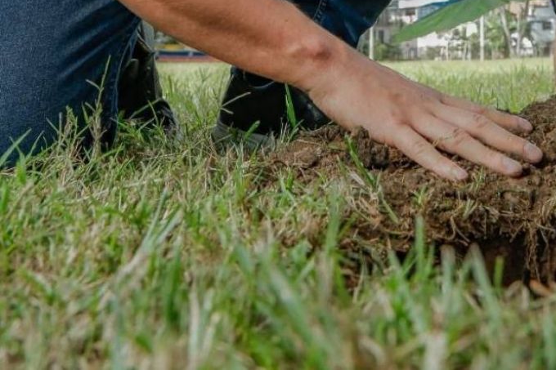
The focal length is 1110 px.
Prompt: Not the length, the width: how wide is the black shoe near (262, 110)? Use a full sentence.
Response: In reality, the black shoe near (262, 110) is 0.1 m wide.

